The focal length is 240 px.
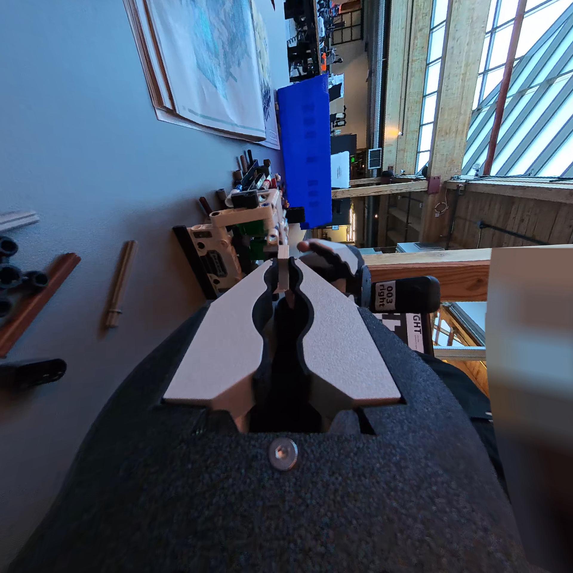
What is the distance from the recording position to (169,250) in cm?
15.0

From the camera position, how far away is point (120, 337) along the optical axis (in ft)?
0.374

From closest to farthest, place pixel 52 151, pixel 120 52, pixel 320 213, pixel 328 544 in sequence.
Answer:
pixel 328 544 → pixel 52 151 → pixel 120 52 → pixel 320 213

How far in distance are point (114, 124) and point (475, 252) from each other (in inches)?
48.48

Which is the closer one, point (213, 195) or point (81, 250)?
point (81, 250)

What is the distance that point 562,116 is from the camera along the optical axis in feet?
13.401

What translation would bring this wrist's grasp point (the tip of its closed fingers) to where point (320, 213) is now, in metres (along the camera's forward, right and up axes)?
(0.409, 0.080, 0.155)

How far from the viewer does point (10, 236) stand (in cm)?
7.6

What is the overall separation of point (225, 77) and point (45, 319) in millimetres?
235

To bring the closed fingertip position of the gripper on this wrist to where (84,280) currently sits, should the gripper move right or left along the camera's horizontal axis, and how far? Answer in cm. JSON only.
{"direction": "left", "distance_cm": 8.2}

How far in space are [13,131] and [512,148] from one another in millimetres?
7364

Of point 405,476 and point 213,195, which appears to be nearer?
point 405,476

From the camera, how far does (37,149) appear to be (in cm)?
8.3

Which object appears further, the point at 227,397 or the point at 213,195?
the point at 213,195

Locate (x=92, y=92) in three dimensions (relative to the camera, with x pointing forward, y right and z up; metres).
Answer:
(0.103, -0.083, 0.083)

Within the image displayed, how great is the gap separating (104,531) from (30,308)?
72mm

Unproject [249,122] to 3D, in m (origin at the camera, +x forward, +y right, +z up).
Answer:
(0.249, -0.038, 0.170)

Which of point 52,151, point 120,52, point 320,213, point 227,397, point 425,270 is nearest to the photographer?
point 227,397

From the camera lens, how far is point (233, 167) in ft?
0.827

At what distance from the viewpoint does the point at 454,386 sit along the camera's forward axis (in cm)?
35.0

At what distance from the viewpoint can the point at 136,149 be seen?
0.414ft

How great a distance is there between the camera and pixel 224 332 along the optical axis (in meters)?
0.085

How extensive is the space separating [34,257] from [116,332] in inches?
1.72

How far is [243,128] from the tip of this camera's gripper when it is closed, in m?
0.175

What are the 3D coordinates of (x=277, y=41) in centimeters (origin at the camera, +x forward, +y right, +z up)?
(51.0, -1.8, 51.9)

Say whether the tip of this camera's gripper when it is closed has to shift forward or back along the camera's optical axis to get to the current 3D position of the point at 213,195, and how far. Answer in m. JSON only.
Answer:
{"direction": "forward", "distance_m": 0.056}

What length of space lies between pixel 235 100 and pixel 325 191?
342 mm
